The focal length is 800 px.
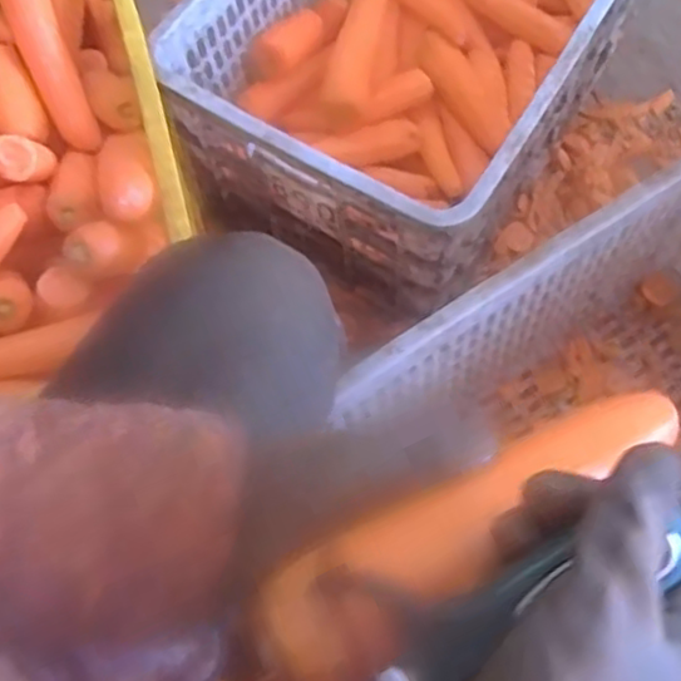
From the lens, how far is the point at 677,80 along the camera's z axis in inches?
40.49

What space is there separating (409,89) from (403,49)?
54mm

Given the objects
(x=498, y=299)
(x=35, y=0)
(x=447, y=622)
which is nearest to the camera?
(x=447, y=622)

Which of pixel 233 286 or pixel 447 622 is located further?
pixel 233 286

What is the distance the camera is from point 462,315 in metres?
0.623

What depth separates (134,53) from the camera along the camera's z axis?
703mm

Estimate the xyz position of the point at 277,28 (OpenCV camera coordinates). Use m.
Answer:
(-0.068, -0.343, 0.856)

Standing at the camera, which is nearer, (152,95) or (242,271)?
(242,271)

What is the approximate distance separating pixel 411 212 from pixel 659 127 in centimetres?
50.7

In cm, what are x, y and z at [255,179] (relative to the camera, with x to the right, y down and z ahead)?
(-8.8, -16.9, 82.7)

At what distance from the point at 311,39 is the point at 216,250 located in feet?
1.627

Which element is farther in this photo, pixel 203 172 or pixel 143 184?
pixel 203 172

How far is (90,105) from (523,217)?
502mm

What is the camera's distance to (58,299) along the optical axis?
2.268 ft

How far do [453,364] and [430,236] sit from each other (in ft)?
0.389

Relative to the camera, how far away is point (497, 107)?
2.955 feet

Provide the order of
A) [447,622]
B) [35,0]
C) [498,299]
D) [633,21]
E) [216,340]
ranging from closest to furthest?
1. [447,622]
2. [216,340]
3. [498,299]
4. [35,0]
5. [633,21]

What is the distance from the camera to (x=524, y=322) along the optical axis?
0.737m

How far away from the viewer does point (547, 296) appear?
0.709 m

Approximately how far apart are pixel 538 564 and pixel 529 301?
45.2cm

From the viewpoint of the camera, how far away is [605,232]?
653 millimetres

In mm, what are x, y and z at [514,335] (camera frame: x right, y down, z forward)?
(165, -6, 749)

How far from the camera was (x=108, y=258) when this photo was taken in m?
0.664
